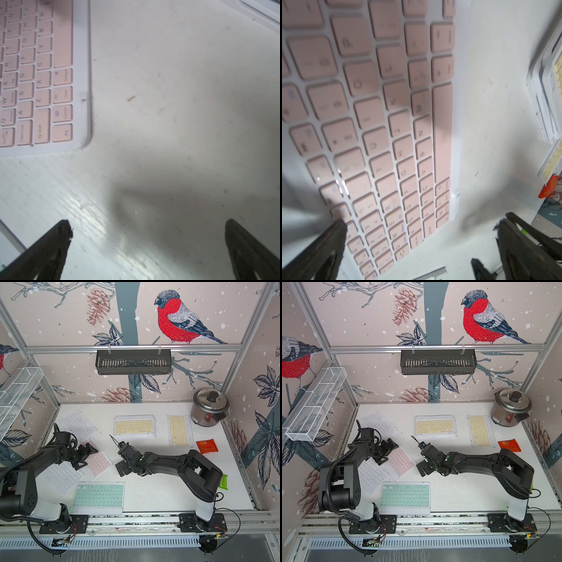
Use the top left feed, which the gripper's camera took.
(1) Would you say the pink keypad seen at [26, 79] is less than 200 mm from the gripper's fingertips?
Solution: yep
